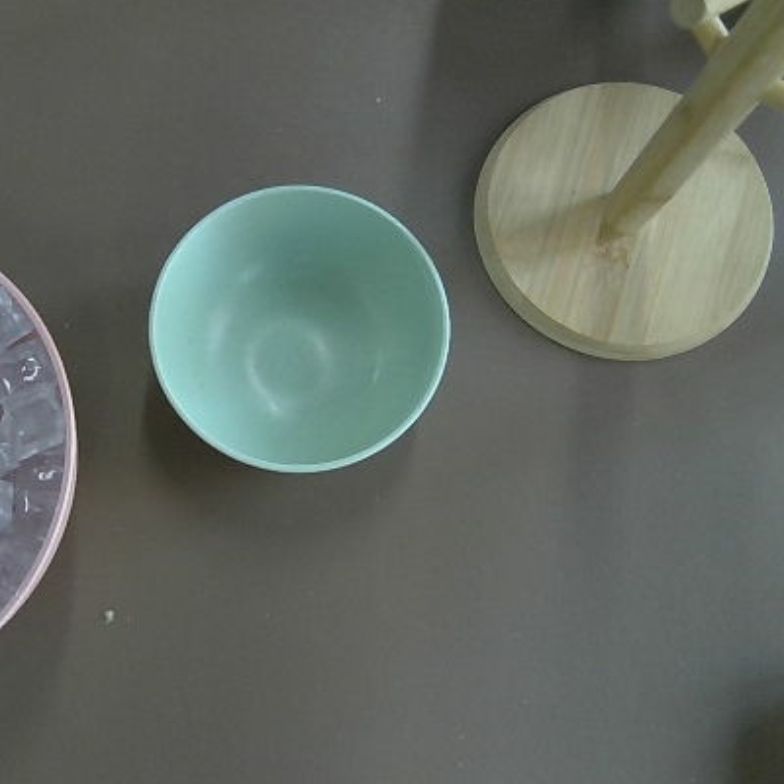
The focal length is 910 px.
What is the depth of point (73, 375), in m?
0.46
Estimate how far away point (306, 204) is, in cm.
42.3
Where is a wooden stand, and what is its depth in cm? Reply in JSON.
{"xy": [622, 195], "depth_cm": 43.5}
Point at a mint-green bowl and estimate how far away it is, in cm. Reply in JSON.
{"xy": [298, 316], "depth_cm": 45.2}
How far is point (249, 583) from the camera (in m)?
0.44
